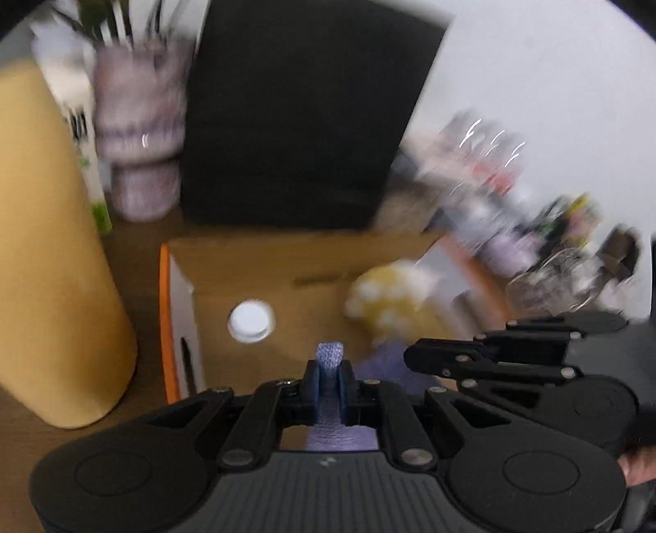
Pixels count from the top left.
<question>How far away does pixel x=538, y=206 sit from the point where this was shot (cm)? Leave out the unit.</question>
<answer>59.2</answer>
<question>Give the depth of pixel x=103, y=307 relative to the camera. Use cm. Leave out the unit.</question>
<answer>17.1</answer>
<question>Which is the more distant of pixel x=363, y=330 and pixel x=272, y=222?</question>
<answer>pixel x=272, y=222</answer>
<question>Which is further off, pixel x=518, y=124 or pixel x=351, y=248?</question>
<answer>pixel x=518, y=124</answer>
<question>For this image, determine the depth of pixel x=438, y=247. Use cm. Leave out the unit.</question>
<answer>35.0</answer>
<question>Measure how far pixel x=438, y=247 and pixel x=363, y=330 are from each other. Use cm. Leave out the unit.</question>
<answer>14.1</answer>
<question>How far do you reckon pixel x=538, y=206 is from pixel x=351, y=248 (cm)? Leave out the unit.</question>
<answer>58.6</answer>
